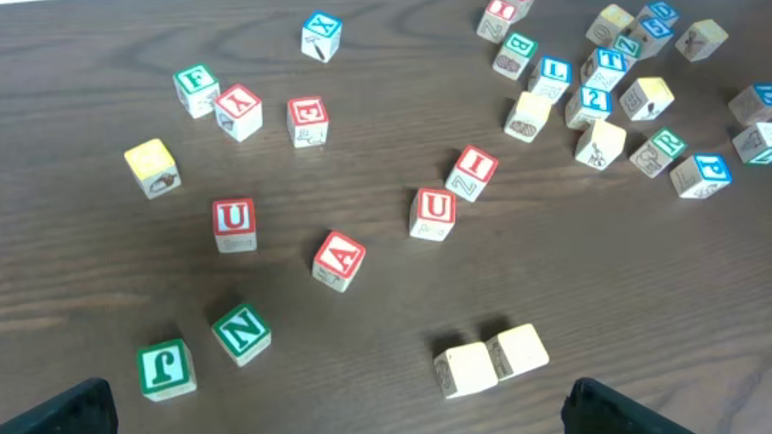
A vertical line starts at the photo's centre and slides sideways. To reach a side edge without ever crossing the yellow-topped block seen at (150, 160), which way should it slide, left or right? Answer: right
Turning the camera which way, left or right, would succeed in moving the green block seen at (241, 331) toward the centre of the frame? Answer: left
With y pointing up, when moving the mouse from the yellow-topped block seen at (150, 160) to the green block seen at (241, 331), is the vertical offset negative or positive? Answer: negative
